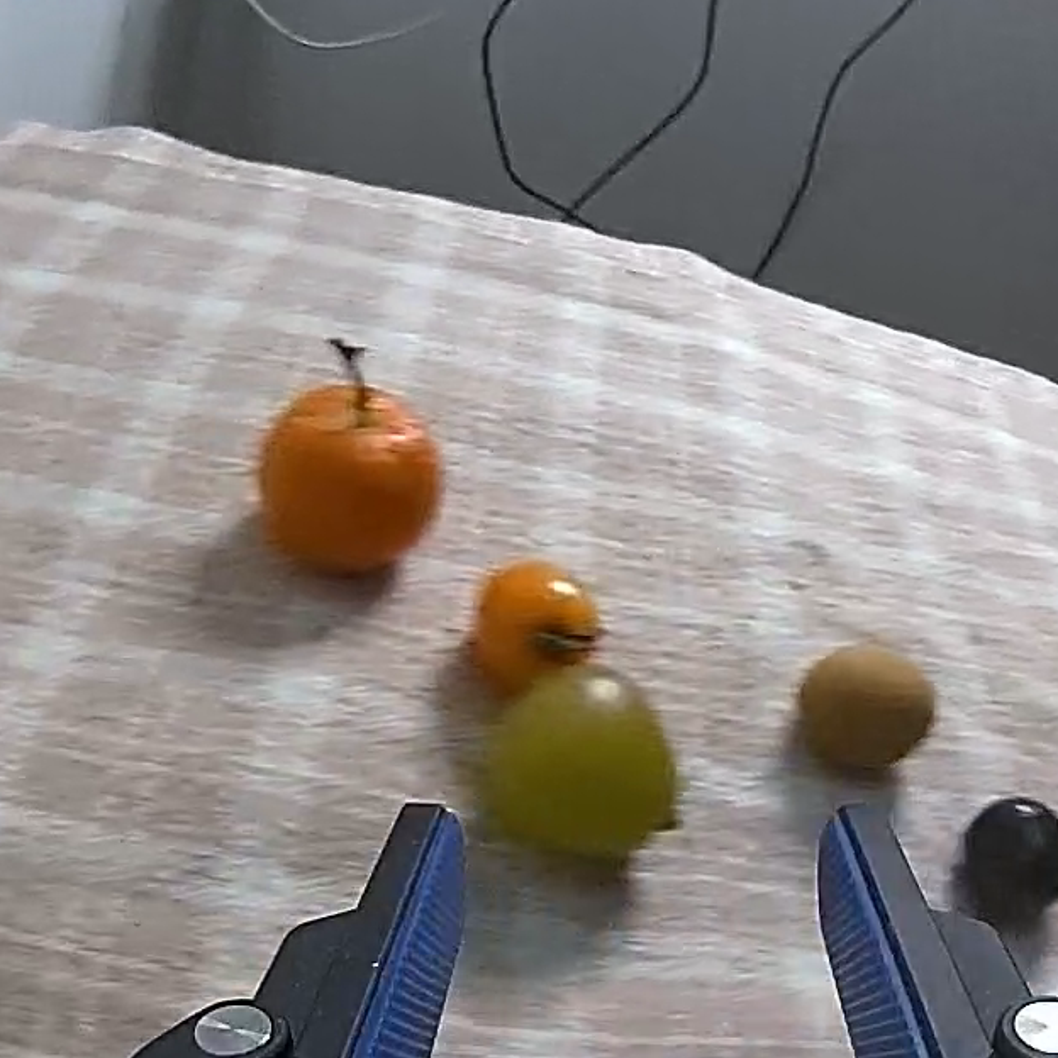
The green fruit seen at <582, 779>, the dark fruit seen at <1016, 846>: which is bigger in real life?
The green fruit.

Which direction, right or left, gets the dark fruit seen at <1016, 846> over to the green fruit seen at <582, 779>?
Left.

